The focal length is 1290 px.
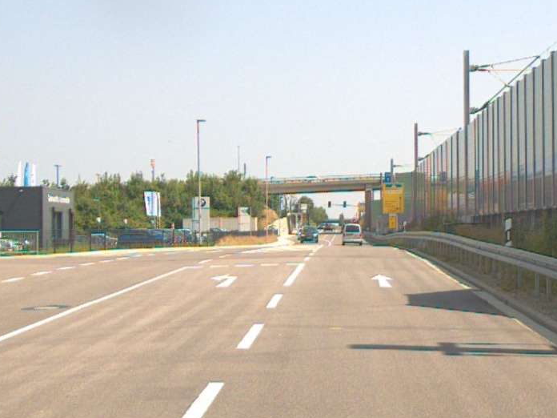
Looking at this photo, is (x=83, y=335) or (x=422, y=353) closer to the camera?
(x=422, y=353)

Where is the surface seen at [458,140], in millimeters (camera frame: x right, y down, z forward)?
(10327, -3749, 73832)

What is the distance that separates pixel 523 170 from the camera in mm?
45660

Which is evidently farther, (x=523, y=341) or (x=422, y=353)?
(x=523, y=341)

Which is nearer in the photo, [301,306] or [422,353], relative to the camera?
[422,353]

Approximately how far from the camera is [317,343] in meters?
15.3

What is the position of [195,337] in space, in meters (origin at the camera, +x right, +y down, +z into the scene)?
(-1.02, 1.52, 16.13)

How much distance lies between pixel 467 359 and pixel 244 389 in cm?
347

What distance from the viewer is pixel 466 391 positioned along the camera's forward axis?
11.3 meters

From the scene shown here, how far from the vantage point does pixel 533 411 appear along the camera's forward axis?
10.2m

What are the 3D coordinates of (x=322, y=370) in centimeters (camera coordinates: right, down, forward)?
(44, 153, 1282)

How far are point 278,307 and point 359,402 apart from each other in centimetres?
1028

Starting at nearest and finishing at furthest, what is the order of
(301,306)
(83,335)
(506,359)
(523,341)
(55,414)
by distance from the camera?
(55,414) → (506,359) → (523,341) → (83,335) → (301,306)

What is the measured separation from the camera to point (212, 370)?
1279 centimetres

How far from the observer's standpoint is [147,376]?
40.8 feet

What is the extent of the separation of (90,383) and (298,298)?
11.1 m

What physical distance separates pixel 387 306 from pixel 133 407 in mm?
11243

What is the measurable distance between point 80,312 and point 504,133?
3331 centimetres

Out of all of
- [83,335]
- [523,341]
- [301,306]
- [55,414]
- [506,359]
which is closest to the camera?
[55,414]

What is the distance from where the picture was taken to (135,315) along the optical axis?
66.0ft

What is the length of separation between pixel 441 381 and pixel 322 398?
155 centimetres

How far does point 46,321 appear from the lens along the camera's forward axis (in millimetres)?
19685

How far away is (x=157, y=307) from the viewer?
2178 centimetres
